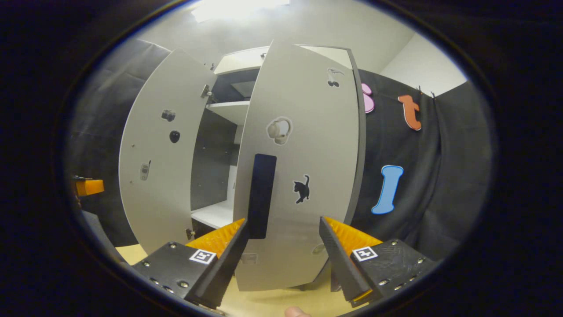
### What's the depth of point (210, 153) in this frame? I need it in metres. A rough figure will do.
About 0.53 m

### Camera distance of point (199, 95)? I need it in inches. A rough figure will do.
About 15 in

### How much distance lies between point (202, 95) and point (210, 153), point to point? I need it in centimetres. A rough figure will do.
About 27 cm

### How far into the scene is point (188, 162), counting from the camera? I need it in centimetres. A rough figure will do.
About 41 cm

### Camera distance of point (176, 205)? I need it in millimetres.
About 351 mm

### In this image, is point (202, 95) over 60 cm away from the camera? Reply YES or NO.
NO

